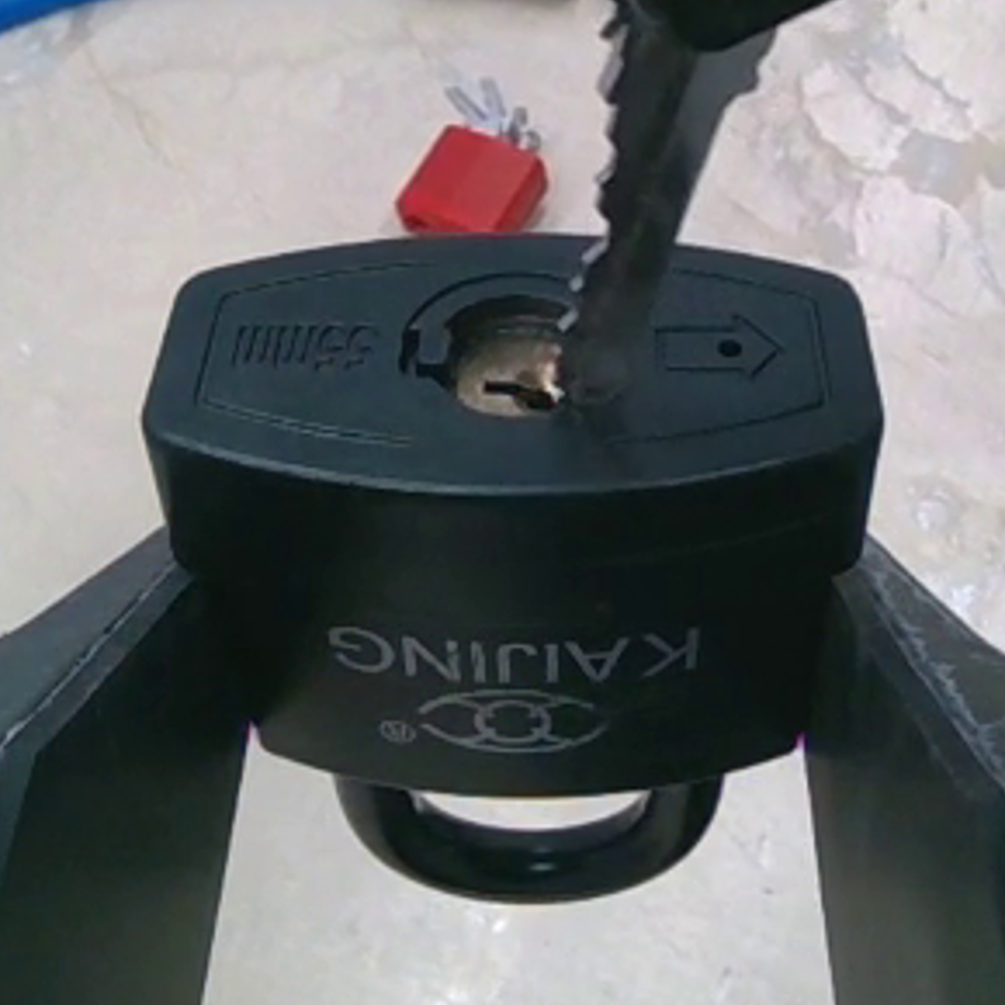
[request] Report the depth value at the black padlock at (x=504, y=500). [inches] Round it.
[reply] It's roughly 4 in from the lens.
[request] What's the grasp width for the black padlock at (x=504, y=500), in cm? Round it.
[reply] Just about 5 cm.
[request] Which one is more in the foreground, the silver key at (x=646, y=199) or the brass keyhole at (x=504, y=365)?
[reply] The silver key is closest.
